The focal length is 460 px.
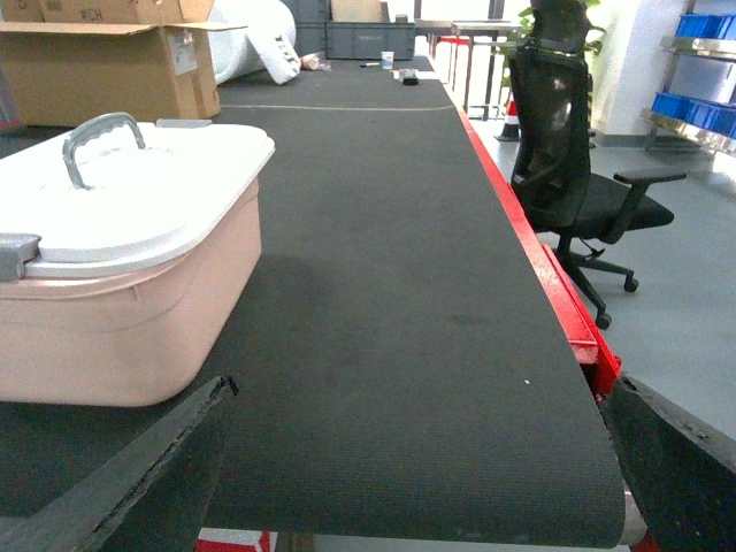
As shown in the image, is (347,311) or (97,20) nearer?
(347,311)

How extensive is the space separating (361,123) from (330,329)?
95.9cm

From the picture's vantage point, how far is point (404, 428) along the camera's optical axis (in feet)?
1.223

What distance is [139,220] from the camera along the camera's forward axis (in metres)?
0.313

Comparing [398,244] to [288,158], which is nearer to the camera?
[398,244]

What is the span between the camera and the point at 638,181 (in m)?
1.554

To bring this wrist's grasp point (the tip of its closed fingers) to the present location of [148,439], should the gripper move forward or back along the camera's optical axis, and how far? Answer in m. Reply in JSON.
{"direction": "back", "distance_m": 0.021}

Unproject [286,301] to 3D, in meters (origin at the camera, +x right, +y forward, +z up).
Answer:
(-0.099, 0.521, -0.017)

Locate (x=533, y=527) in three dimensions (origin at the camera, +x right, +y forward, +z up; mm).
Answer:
(115, 334, -175)

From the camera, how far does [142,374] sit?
0.347m

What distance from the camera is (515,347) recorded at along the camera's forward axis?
1.490 feet

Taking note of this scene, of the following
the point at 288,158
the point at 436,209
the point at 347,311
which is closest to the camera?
the point at 347,311

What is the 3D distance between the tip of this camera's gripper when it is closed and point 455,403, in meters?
0.308

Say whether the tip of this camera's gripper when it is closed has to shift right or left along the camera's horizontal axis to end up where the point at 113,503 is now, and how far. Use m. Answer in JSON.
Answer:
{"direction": "left", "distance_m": 0.047}

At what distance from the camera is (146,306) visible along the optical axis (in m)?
0.315

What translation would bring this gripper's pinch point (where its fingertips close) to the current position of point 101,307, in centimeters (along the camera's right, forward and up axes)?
(-18.6, 19.7, 0.9)

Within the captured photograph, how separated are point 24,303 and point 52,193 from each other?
4.03 inches

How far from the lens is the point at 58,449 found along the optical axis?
1.168 feet

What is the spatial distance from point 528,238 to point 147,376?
1.738 feet

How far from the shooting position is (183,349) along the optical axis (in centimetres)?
36.8

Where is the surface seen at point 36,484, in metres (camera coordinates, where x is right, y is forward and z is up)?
(-0.248, 0.339, -0.145)

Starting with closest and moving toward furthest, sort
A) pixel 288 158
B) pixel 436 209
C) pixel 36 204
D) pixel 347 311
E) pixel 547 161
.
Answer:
pixel 36 204 < pixel 347 311 < pixel 436 209 < pixel 288 158 < pixel 547 161

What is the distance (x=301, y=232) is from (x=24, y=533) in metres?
0.634

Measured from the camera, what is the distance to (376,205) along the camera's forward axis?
78.2 centimetres

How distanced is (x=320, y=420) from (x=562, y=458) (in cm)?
19.1

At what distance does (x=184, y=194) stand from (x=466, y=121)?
1148 millimetres

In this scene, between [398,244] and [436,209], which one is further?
[436,209]
